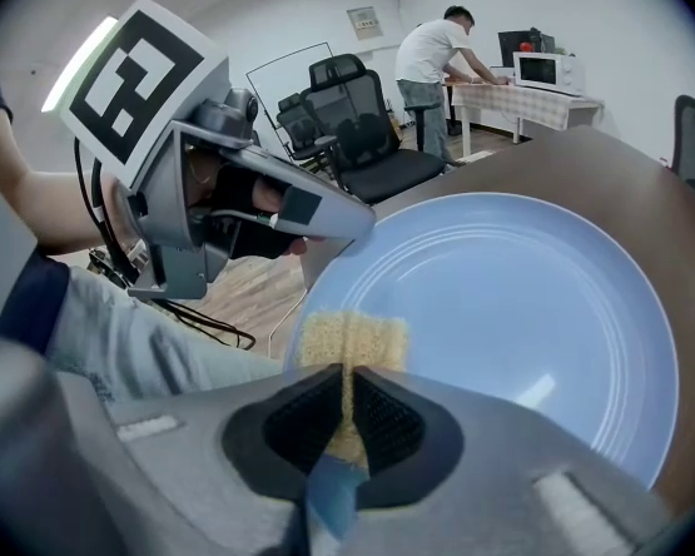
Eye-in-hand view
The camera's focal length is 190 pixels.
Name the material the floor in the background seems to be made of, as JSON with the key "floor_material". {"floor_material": "wood"}
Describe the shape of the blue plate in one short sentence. The blue plate is round.
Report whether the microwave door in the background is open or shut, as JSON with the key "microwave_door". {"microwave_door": "shut"}
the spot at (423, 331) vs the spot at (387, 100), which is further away spot at (387, 100)
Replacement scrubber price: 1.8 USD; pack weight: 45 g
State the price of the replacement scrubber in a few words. 1.8 USD
